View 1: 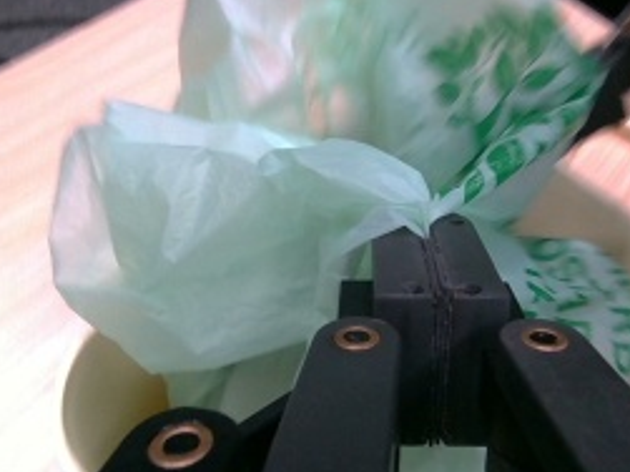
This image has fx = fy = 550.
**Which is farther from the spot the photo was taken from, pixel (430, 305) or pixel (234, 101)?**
pixel (234, 101)

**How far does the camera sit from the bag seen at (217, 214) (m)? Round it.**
roughly 0.11 m

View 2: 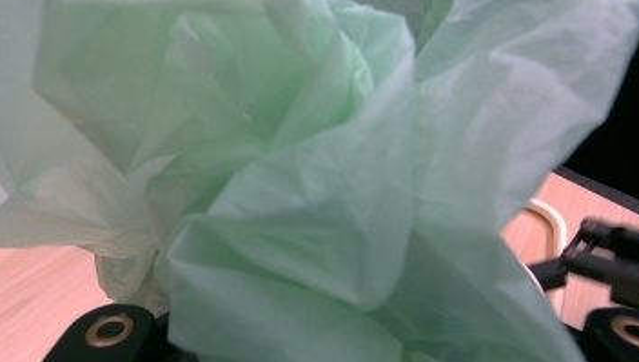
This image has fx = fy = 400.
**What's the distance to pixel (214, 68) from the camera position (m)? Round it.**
roughly 0.08 m

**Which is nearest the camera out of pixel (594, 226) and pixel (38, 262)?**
pixel (594, 226)

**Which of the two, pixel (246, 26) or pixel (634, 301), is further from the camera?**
pixel (634, 301)

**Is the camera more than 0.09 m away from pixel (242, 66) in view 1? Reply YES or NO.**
YES

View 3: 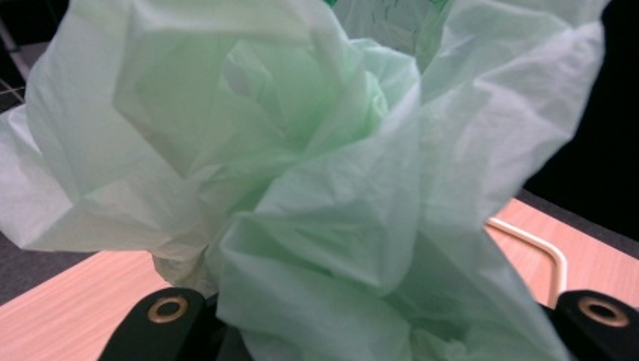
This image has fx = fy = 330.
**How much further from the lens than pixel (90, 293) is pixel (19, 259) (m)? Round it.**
roughly 0.73 m

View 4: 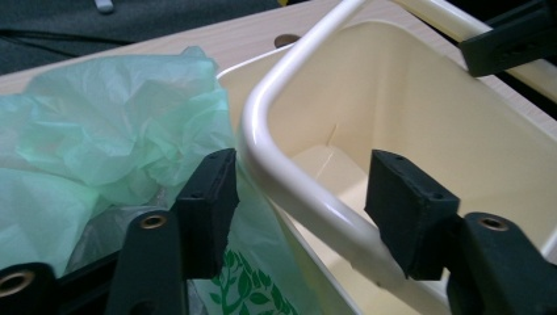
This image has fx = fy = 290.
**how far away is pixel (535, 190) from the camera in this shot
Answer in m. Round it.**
roughly 0.17 m

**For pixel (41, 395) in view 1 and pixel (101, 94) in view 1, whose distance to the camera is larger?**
pixel (101, 94) in view 1

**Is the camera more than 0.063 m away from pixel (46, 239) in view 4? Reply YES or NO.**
YES

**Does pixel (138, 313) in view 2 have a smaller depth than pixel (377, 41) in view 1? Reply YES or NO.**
YES

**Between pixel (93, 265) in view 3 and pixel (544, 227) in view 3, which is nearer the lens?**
pixel (93, 265) in view 3

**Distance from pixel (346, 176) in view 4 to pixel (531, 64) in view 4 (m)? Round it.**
roughly 0.17 m

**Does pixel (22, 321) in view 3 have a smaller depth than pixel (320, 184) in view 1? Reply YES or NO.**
NO

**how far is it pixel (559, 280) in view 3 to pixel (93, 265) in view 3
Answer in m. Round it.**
roughly 0.58 m

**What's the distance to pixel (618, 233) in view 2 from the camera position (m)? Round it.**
roughly 0.24 m

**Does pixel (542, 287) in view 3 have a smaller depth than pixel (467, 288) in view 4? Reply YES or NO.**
NO

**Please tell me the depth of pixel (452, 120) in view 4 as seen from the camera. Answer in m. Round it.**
roughly 0.20 m

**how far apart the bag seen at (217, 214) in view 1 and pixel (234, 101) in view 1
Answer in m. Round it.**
roughly 0.03 m

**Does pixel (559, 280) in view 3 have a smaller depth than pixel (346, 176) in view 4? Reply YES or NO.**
NO

